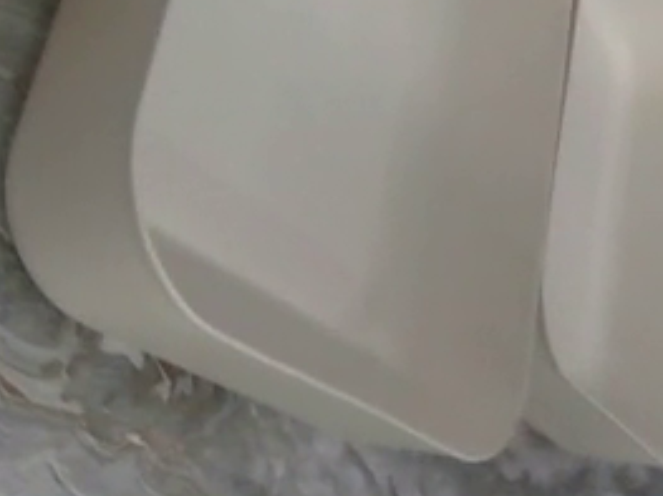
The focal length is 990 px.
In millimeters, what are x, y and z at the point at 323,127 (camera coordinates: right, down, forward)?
(-3, -57, 467)

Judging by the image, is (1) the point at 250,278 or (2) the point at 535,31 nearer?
(1) the point at 250,278

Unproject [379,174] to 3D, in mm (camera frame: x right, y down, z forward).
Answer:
(25, -37, 503)

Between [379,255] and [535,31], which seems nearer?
[379,255]

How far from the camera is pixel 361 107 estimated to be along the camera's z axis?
1.621 ft

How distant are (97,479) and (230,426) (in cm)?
7.1

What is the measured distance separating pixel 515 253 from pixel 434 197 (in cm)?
6.0

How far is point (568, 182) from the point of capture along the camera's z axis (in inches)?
27.55

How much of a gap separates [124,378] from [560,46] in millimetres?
294

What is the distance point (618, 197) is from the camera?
0.753m

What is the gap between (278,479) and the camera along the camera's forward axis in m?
0.430

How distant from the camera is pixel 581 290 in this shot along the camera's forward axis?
0.706 m

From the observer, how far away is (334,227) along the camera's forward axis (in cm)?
47.0

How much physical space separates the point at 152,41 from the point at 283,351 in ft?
0.599

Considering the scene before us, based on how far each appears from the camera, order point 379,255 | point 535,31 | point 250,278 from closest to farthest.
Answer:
1. point 250,278
2. point 379,255
3. point 535,31

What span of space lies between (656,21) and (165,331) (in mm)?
577

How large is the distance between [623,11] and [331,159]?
38.5 centimetres

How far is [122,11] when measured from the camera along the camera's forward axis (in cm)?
30.2

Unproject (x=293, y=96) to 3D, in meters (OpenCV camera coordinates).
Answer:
(-0.017, -0.069, 0.451)

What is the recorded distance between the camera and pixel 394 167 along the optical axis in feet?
1.688

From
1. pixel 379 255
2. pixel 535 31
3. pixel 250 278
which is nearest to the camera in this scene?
pixel 250 278

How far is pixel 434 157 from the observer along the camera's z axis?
52.9 cm
